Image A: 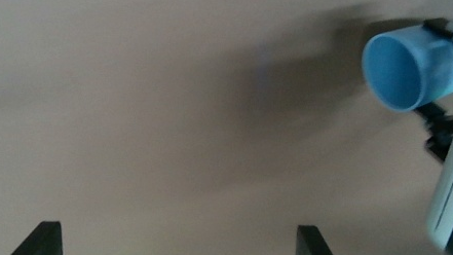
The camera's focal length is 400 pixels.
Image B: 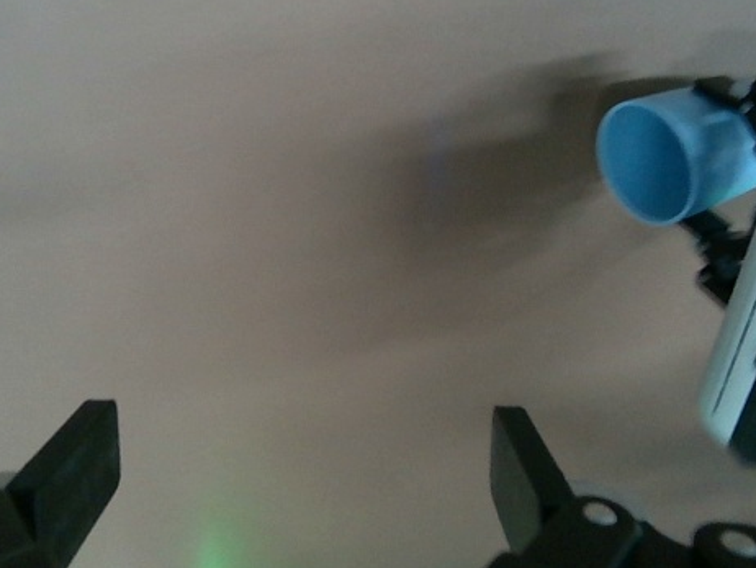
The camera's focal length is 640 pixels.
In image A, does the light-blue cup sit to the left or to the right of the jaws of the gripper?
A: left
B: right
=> B
